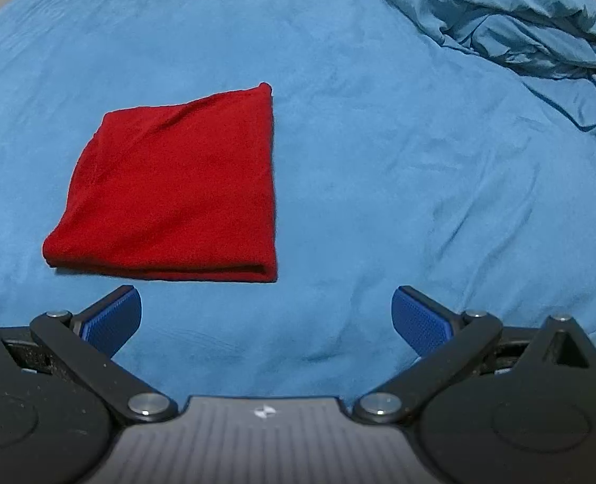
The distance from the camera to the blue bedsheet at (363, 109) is 0.543 m.
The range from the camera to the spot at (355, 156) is 0.481 m.
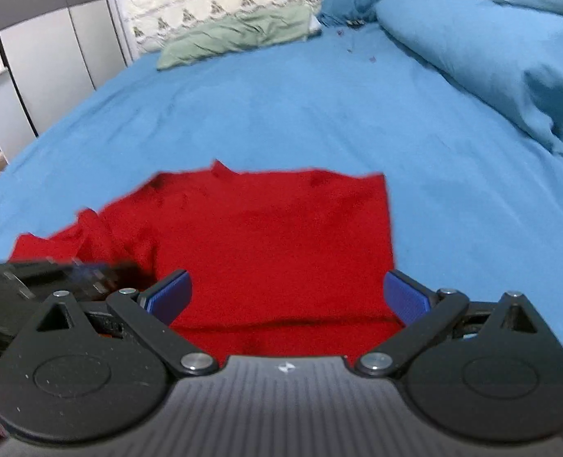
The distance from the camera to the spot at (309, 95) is 0.518 m.
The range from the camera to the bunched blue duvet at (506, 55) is 0.286 m.
